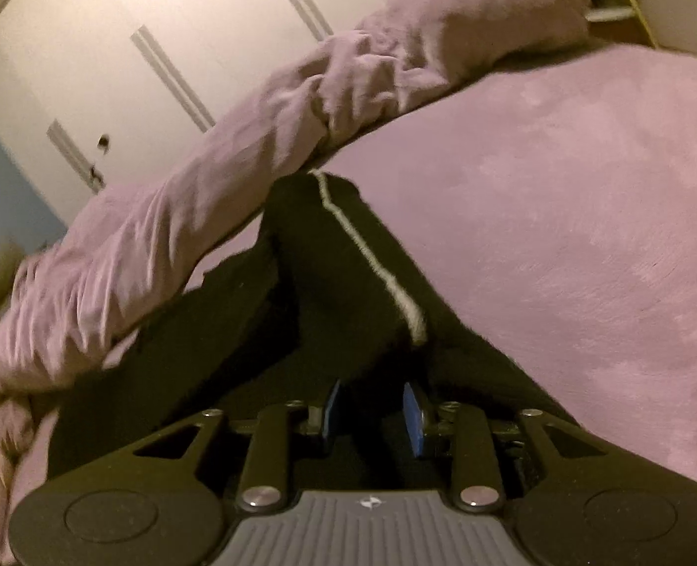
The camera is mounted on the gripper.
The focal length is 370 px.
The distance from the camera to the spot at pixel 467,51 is 39.3 centimetres.
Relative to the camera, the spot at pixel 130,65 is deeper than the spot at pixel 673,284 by 145.7 centimetres.
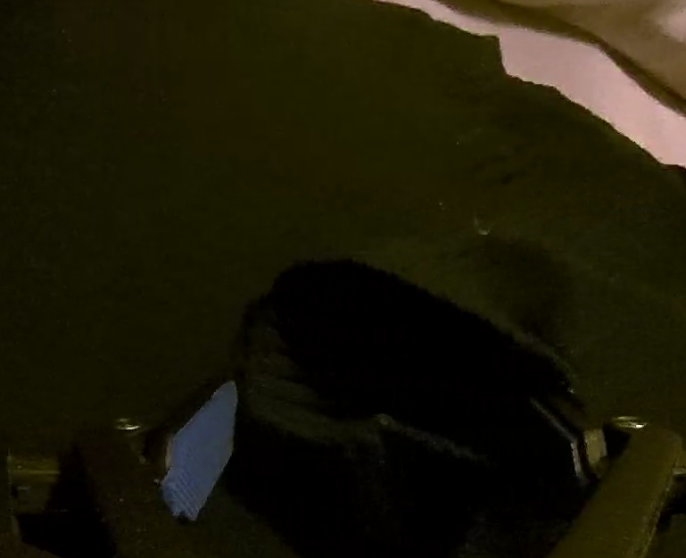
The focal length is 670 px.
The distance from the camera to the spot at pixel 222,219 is 17.0 centimetres.
